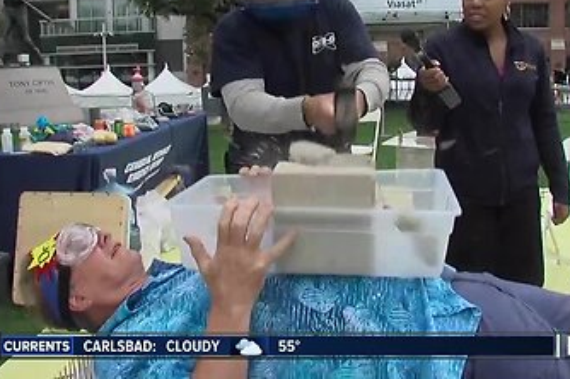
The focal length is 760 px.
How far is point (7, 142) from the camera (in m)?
3.912
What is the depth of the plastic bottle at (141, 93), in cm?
583.0
